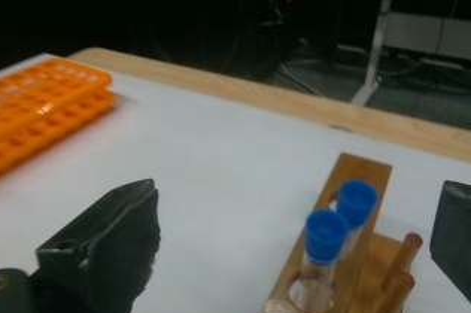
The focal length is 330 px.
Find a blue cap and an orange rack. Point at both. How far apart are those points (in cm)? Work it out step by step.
Blue cap: at (327, 227), depth ~ 12.7 cm
Orange rack: at (21, 111), depth ~ 35.4 cm
Offset in the image plane ~ 30.4 cm
Depth offset = 35.4 - 12.7 = 22.7 cm
Distance = sqrt(offset in the image plane**2 + depth offset**2) = sqrt(30.4**2 + 22.7**2) = 37.9 cm
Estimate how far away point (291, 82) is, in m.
1.81
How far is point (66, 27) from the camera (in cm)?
122.6
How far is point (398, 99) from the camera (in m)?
1.64
